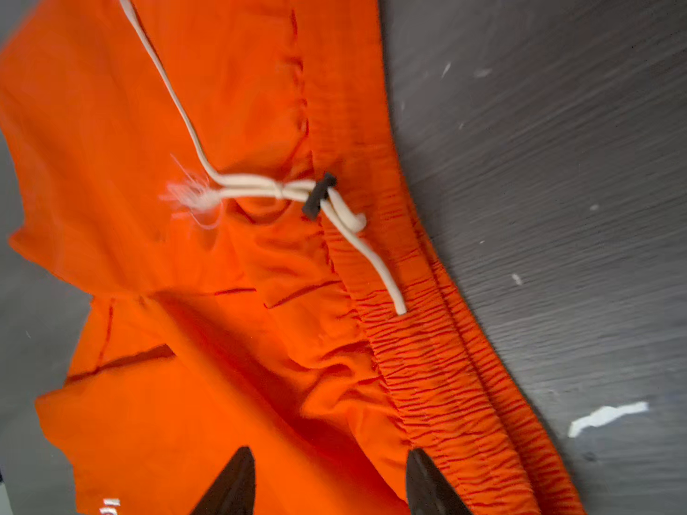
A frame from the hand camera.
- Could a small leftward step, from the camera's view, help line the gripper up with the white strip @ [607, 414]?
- no
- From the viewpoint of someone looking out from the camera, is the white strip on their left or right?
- right
